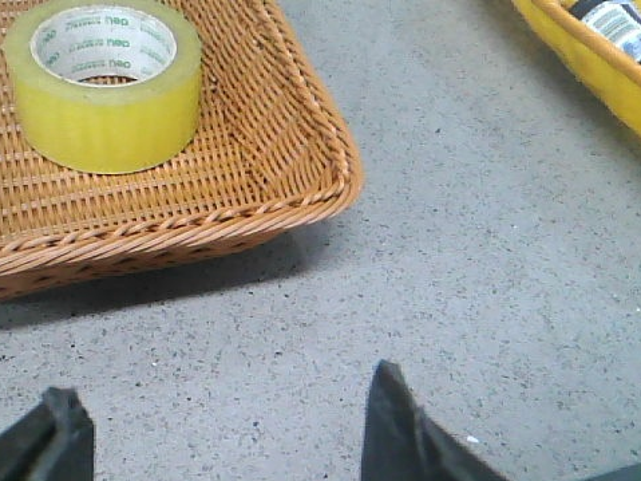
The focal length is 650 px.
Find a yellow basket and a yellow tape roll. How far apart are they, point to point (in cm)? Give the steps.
Yellow basket: pixel (636, 94), depth ≈ 41.2 cm
Yellow tape roll: pixel (86, 126), depth ≈ 35.6 cm
Offset across the image ≈ 33.1 cm
Depth offset = 41.2 - 35.6 = 5.6 cm
Straight-line distance = √(offset across the image² + depth offset²) = √(33.1² + 5.6²) = 33.6 cm
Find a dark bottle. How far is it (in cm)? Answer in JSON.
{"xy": [618, 20], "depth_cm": 45.8}
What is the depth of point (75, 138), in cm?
36.4
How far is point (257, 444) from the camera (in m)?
0.307
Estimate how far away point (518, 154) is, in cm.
44.5
